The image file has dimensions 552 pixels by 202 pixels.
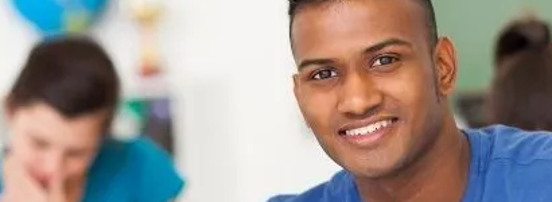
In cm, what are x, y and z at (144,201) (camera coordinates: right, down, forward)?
(-25, 19, 259)

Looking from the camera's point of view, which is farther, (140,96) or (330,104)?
(140,96)

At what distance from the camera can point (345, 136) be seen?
1570 mm

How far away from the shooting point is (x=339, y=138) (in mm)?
1573

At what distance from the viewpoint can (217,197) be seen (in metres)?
4.61

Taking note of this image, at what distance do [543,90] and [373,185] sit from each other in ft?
2.12

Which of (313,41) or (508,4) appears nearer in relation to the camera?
(313,41)

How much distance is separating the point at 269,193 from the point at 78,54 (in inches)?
84.5

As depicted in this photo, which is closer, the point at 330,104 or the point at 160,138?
the point at 330,104

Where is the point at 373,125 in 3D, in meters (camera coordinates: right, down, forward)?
(0.11, 0.03, 1.55)

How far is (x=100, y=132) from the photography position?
2.48m

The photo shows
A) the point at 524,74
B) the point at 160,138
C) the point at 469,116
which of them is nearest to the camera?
the point at 524,74

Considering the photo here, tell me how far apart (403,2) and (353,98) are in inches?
5.3

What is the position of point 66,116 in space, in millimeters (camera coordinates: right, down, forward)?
(-374, 28, 2426)

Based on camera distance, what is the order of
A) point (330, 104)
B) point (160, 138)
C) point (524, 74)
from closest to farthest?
point (330, 104), point (524, 74), point (160, 138)

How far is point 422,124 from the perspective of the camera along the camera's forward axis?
1.57m

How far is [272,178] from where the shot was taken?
4.49 metres

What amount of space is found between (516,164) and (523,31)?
724 millimetres

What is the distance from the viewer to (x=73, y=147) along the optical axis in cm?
246

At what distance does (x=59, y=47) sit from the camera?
246cm

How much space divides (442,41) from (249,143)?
9.57 feet

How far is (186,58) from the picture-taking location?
4.59 m

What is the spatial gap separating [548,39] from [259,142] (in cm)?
230
